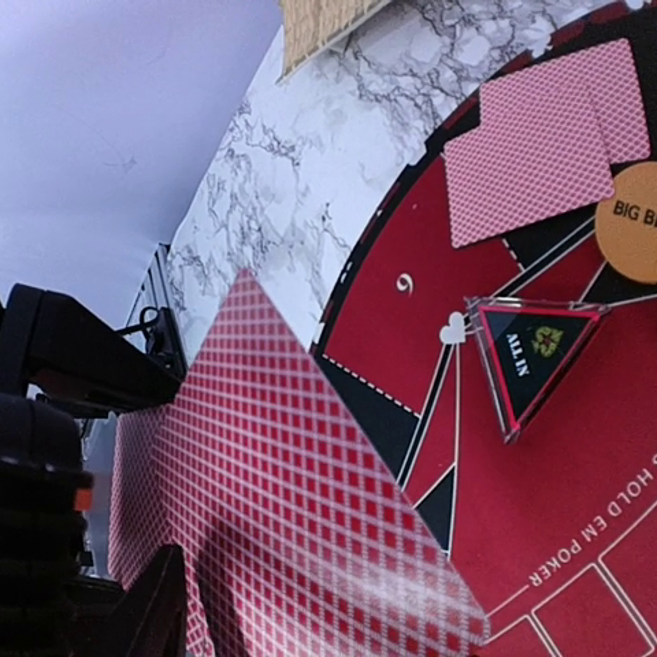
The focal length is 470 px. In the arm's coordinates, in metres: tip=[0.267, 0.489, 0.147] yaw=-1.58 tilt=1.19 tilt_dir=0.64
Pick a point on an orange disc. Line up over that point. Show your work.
Orange disc: pixel (653, 225)
Where the gripper would land: (533, 514)
Gap right in the picture ≈ 0.078 m
Gap up in the picture ≈ 0.096 m
Picture right, in the arm's axes = (cos(yaw), sin(yaw)) = (cos(-1.58), sin(-1.58)) = (-0.009, -1.000)
Picture up, in the arm's axes = (-sin(yaw), cos(yaw)) = (1.000, -0.009)
Move = gap right * picture right + gap up * picture up = 0.078 * (-0.009, -1.000) + 0.096 * (1.000, -0.009) = (0.095, -0.079) m
New position = tip + move = (0.267, 0.489) + (0.095, -0.079) = (0.362, 0.410) m
Distance to move = sqrt(0.095^2 + (-0.079)^2) = 0.124 m
Lined up before the move (within 0.02 m)? 0.124 >= 0.02, so no
